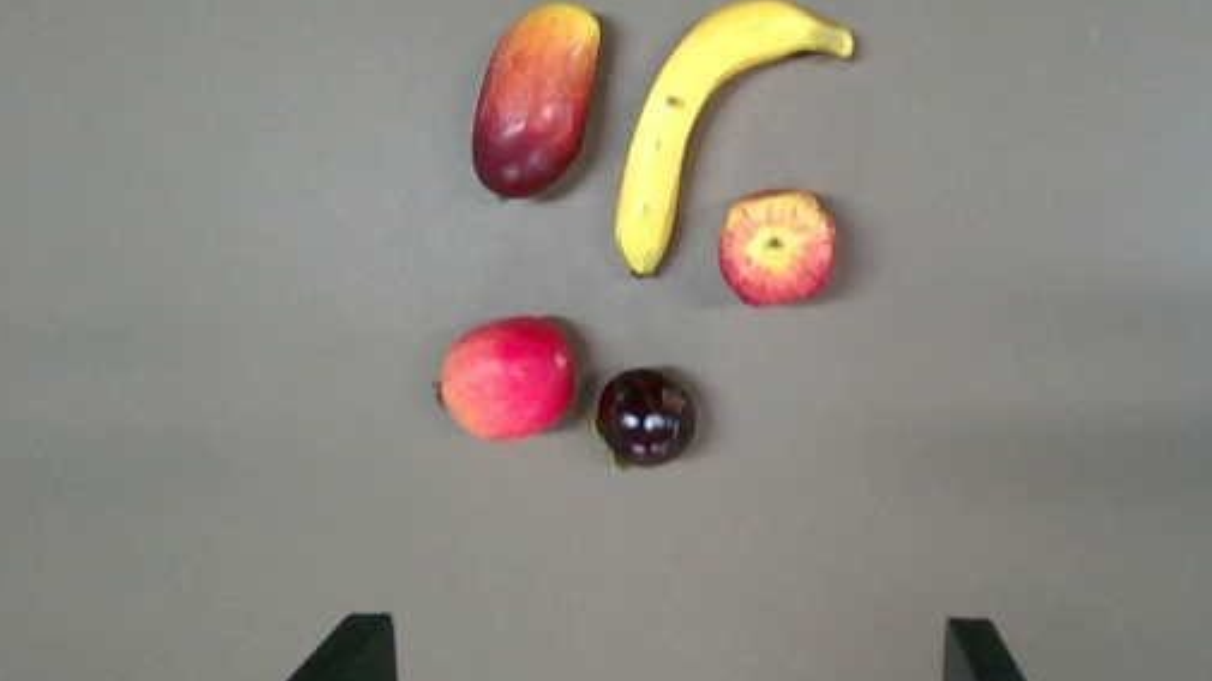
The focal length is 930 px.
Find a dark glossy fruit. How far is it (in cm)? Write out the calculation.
Position in the image: (649, 418)
Edge pixels: (596, 418), (697, 418)
Apparent size = 697 - 596 = 101 px
Physical size ≈ 6.0 cm
Depth = focal length × physical size / apparent size = 930 × 6.0 / 101 = 55.2 cm
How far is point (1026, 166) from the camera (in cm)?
55.8
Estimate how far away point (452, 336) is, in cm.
61.2
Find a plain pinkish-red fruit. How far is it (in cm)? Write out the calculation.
Position in the image: (510, 375)
Edge pixels: (442, 378), (574, 378)
Apparent size = 574 - 442 = 132 px
Physical size ≈ 7.7 cm
Depth = focal length × physical size / apparent size = 930 × 7.7 / 132 = 54.2 cm
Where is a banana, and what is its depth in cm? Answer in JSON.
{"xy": [754, 29], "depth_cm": 54.1}
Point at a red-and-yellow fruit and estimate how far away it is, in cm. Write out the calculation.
Position in the image: (536, 89)
Edge pixels: (515, 197), (554, 4)
Apparent size = √((554 - 515)² + (197 - 4)²) = 197 px
Physical size ≈ 11.5 cm
Depth = focal length × physical size / apparent size = 930 × 11.5 / 197 = 54.3 cm
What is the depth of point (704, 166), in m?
0.58
